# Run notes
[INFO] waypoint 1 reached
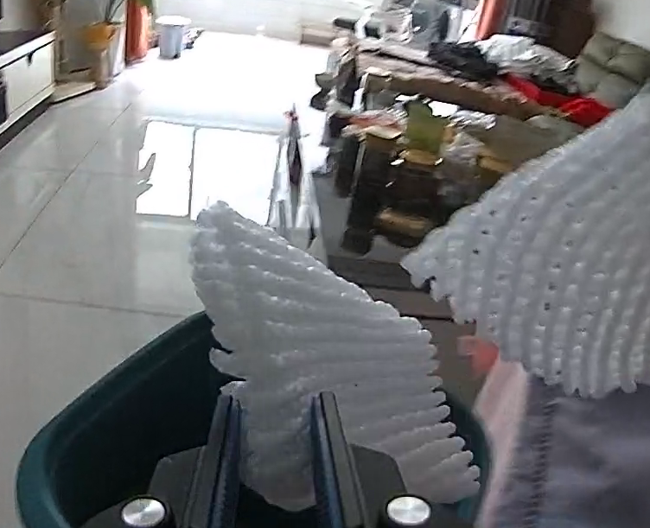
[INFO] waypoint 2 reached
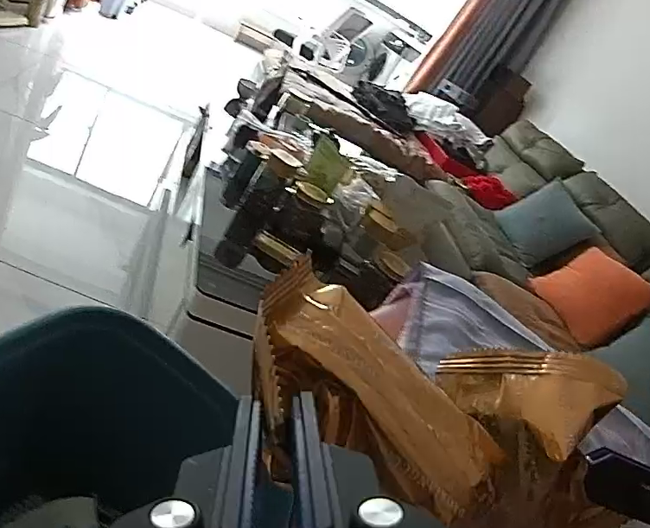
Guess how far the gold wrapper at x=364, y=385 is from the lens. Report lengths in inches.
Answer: Approximately 5 inches.
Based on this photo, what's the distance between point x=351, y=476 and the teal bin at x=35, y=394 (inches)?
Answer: Approximately 10 inches.
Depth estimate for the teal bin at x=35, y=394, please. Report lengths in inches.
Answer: Approximately 11 inches.
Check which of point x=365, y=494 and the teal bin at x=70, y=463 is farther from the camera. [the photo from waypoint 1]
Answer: The teal bin at x=70, y=463.
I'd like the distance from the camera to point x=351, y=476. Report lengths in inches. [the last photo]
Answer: Approximately 4 inches.
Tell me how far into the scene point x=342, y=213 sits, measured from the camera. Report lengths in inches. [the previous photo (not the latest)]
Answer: Approximately 44 inches.
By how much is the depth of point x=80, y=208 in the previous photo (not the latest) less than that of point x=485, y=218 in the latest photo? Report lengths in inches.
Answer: 28 inches.
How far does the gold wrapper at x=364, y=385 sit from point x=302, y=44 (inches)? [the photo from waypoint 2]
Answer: Approximately 147 inches.
